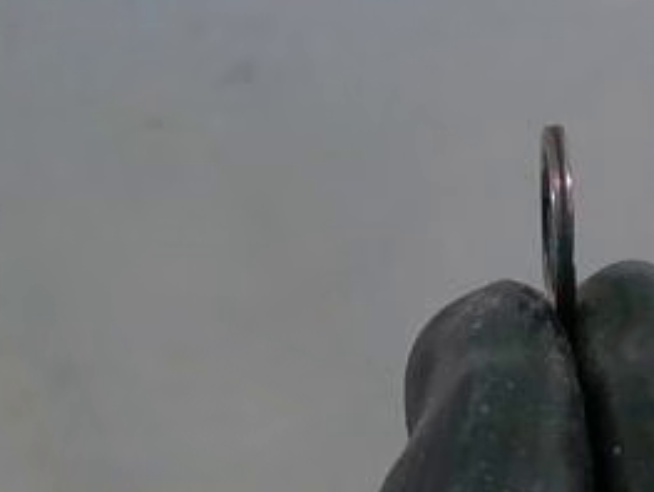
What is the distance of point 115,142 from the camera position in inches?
32.52

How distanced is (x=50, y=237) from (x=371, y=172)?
0.268 meters

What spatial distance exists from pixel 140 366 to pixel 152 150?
0.633ft

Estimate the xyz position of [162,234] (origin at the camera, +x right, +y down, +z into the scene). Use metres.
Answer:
(-0.130, -0.009, 0.844)

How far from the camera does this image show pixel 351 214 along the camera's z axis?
815mm

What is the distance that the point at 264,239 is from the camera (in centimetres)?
83.3

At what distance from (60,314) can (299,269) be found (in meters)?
0.207

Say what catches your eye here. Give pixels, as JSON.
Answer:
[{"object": "thin metal key ring", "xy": [555, 197]}]

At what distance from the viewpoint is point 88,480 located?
95.4cm

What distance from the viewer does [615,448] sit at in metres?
0.068

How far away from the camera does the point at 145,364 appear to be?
2.928ft

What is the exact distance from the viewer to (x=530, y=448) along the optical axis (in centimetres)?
6.5

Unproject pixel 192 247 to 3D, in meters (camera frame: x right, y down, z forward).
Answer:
(-0.107, 0.001, 0.845)

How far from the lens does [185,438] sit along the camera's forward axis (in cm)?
92.0

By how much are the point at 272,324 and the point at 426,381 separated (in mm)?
784
